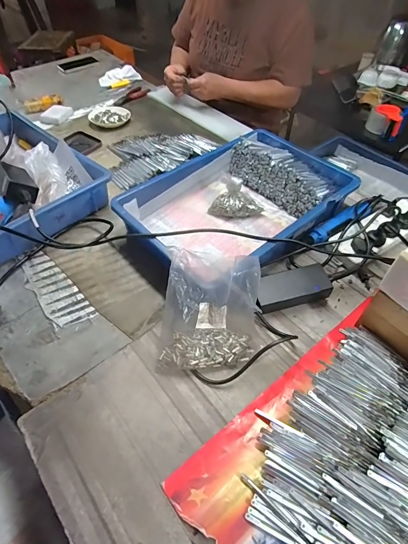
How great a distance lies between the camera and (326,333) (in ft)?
1.74

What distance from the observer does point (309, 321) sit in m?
0.55

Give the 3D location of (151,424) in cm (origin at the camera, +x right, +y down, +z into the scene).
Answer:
(-7.0, 20.6, 43.9)

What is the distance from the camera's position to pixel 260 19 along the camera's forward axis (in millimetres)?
839

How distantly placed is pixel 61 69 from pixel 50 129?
0.43 meters

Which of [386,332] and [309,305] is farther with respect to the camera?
[309,305]

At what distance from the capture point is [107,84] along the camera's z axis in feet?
3.61

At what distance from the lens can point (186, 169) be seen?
0.69 metres

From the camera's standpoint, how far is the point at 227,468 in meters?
0.41

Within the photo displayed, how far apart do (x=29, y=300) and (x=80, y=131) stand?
556 millimetres

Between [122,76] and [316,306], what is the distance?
3.352 ft

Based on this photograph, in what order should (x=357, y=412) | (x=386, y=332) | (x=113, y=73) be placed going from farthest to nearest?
(x=113, y=73) → (x=386, y=332) → (x=357, y=412)

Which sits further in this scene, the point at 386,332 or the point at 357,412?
the point at 386,332

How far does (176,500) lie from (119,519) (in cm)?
6.8

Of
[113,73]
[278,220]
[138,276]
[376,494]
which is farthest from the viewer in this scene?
[113,73]

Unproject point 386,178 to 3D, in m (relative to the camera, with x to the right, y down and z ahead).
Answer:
(0.556, -0.285, 0.992)

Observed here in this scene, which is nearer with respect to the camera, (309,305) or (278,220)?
(309,305)

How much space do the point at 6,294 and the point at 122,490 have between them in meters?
0.38

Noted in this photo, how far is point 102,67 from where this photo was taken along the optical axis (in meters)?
1.15

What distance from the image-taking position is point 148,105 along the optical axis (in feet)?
3.31

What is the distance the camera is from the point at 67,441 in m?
0.42

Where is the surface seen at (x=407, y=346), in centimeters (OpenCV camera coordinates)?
(28.9, 10.6, 46.2)

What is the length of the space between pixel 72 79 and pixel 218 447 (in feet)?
4.04
